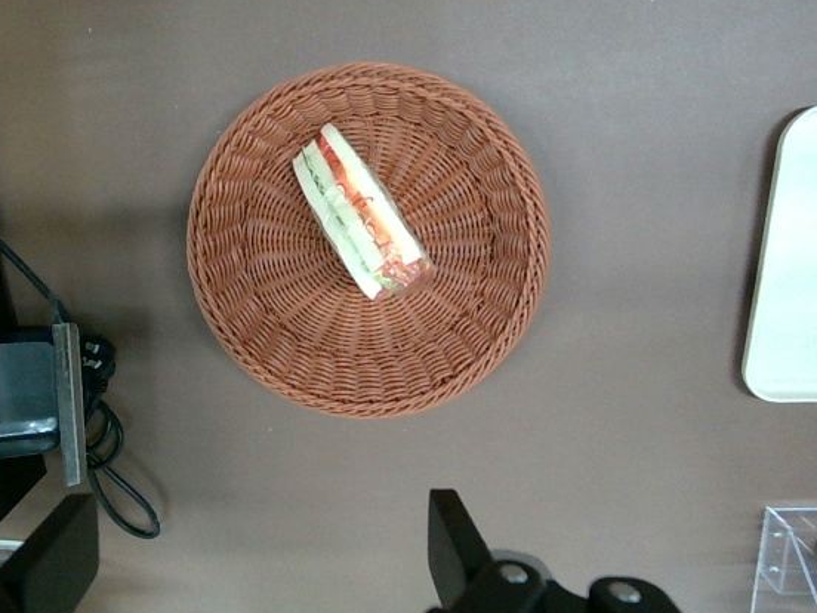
For my lab report, what is the width of the basket at (x=256, y=311)?
Answer: 29.0 centimeters.
Estimate depth: the sandwich at (x=361, y=213).
Answer: 41.1 centimeters.
Can you tell how far the tray at (x=788, y=267) is from the camera?
Answer: 49.7 centimeters.
